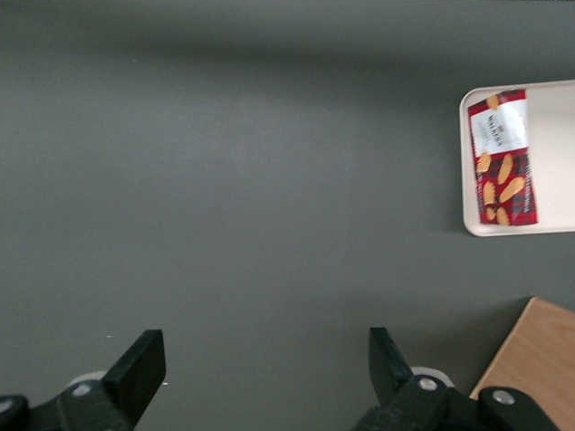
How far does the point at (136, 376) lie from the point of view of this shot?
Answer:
Roughly 4.8in from the viewpoint.
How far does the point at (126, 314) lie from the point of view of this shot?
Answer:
Roughly 27.6in from the viewpoint.
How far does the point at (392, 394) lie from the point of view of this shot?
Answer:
Roughly 4.4in from the viewpoint.
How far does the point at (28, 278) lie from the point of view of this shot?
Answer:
Roughly 28.1in from the viewpoint.
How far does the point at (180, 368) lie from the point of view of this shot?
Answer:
Roughly 27.6in from the viewpoint.
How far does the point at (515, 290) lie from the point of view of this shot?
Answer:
Roughly 25.3in from the viewpoint.
